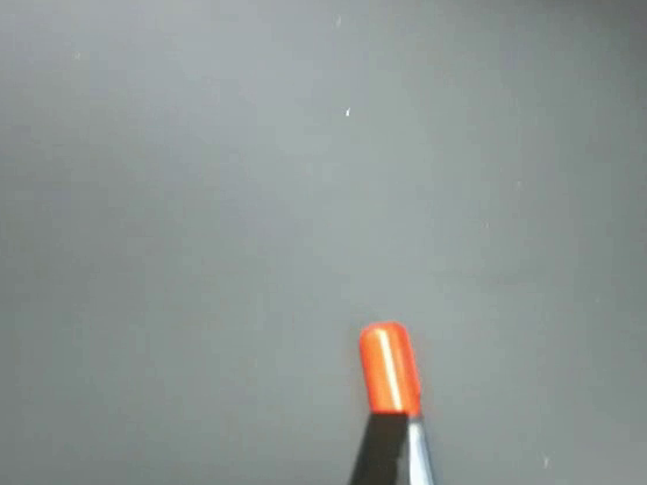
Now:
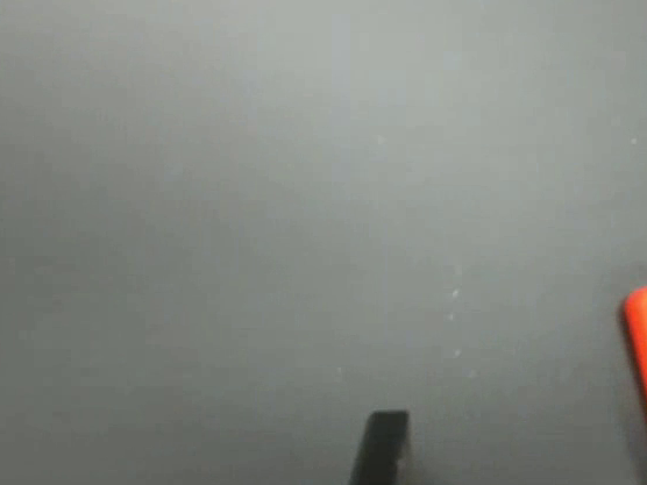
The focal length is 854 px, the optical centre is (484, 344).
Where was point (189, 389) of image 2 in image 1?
[77, 388]
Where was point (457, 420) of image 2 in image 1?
[253, 414]
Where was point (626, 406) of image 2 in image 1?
[361, 408]
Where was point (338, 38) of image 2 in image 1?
[189, 173]
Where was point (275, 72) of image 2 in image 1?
[147, 192]
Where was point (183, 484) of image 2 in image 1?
[69, 450]
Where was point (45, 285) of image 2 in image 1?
out of view
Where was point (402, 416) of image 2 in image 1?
on the gripper
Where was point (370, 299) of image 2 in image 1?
[200, 336]
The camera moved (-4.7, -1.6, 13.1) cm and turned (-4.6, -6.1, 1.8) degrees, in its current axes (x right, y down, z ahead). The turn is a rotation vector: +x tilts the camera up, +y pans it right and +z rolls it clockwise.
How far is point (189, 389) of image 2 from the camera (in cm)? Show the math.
In image 1: (77, 388)
Lens distortion: small
With the camera's turn undone = (77, 388) rotated by (4.6, 6.1, -1.8) degrees = (185, 330)
Disparity in y = 330 - 389 = -59 px
Pixels from centre = 330 - 344 = -14 px
Depth = (focal length * move down - pixels from centre * move ahead) / disparity = (854 * (-1.6) - (-14) * 13.1) / (-59) = (-1366.4 - (-183.4)) / (-59) = -1183 / (-59) = 20.1 cm
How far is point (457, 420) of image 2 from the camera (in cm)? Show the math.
In image 1: (253, 414)
Lens distortion: small
With the camera's turn undone = (253, 414) rotated by (4.6, 6.1, -1.8) degrees = (350, 350)
Disparity in x = 350 - 457 = -107 px
Pixels from centre = 350 - 484 = -134 px
Depth = (focal length * move right - pixels from centre * move ahead) / disparity = (854 * (-4.7) - (-134) * 13.1) / (-107) = (-4013.8 - (-1755.4)) / (-107) = -2258.4 / (-107) = 21.1 cm
